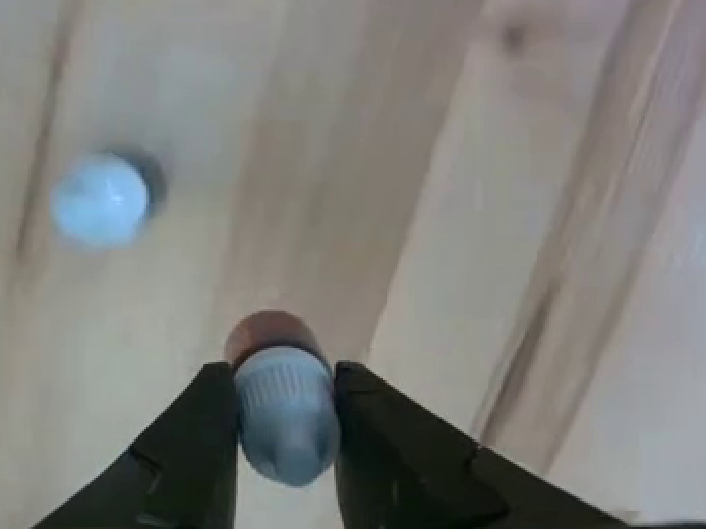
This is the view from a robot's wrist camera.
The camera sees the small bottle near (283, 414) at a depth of 3.7 in.
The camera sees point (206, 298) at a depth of 6.6 in.
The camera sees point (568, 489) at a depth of 7.6 in.
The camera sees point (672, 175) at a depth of 7.0 in.
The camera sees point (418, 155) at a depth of 6.6 in.
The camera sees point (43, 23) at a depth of 5.9 in.
